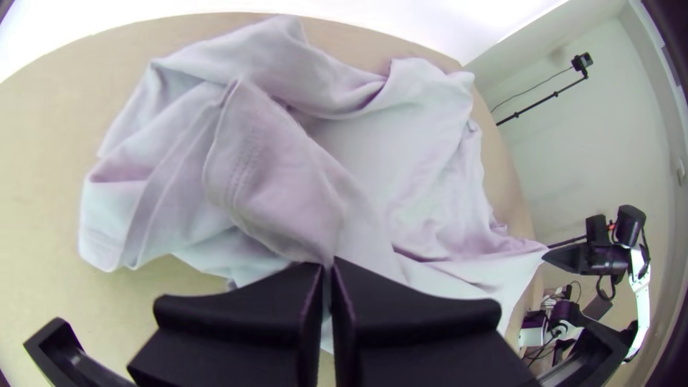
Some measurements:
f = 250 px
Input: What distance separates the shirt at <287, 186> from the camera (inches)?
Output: The shirt at <287, 186> sits about 4.3 in away.
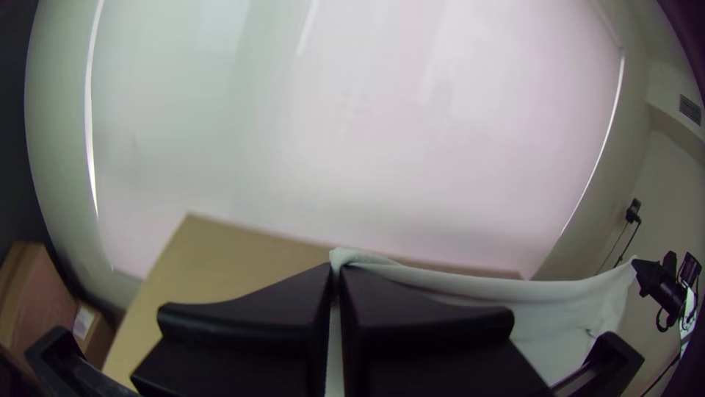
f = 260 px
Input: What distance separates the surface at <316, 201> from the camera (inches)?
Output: The surface at <316, 201> sits about 25.3 in away.
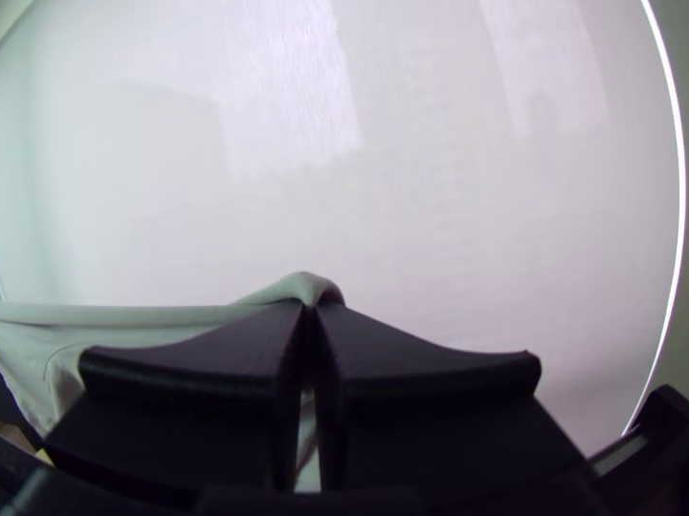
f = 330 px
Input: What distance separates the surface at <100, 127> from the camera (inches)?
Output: The surface at <100, 127> sits about 16.8 in away.
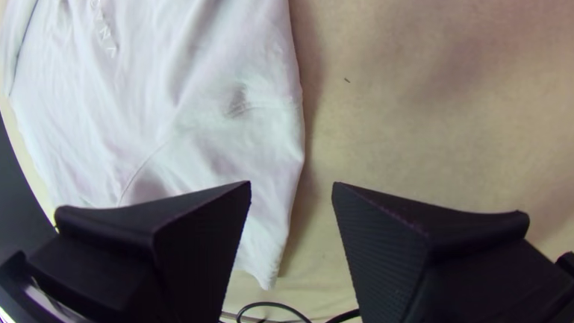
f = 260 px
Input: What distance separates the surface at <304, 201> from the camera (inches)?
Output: The surface at <304, 201> sits about 6.9 in away.
